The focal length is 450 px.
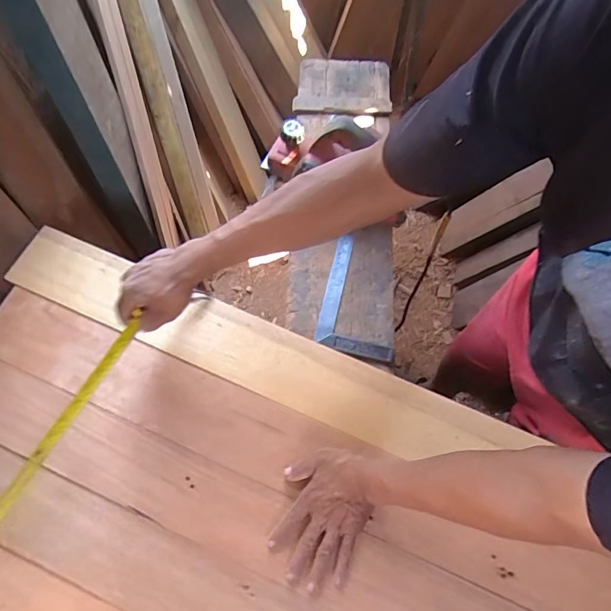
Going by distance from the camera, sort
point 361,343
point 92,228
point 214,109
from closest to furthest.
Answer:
point 361,343
point 92,228
point 214,109

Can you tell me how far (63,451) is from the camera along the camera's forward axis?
2.105ft

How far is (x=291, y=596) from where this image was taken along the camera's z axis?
59.5cm

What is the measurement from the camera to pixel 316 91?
0.928 m

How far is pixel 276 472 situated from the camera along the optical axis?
64.9cm

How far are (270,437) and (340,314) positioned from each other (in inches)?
9.20

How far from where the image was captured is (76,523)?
2.029 feet

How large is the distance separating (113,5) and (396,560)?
106.8cm

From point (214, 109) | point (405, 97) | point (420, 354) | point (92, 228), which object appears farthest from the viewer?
point (405, 97)

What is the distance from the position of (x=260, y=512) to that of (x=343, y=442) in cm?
15.3

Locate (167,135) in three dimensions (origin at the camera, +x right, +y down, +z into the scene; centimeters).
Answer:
(-31.3, -38.8, 101.4)

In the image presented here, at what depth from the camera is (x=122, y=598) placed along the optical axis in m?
0.593

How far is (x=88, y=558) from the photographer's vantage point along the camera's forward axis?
23.88 inches

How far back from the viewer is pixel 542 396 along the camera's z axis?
70.9 cm

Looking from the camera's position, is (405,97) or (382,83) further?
(405,97)

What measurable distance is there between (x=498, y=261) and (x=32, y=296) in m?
1.150

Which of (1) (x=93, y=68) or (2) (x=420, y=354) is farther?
(2) (x=420, y=354)

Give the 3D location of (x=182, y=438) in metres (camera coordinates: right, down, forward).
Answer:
(-0.183, 0.198, 0.659)

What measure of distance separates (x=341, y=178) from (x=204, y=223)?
71.5cm

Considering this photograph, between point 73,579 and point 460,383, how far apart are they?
87.5 cm

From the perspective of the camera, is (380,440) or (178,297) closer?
(178,297)

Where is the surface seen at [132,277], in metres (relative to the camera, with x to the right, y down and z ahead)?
(-0.215, -0.034, 0.554)

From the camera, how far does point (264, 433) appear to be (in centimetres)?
66.6
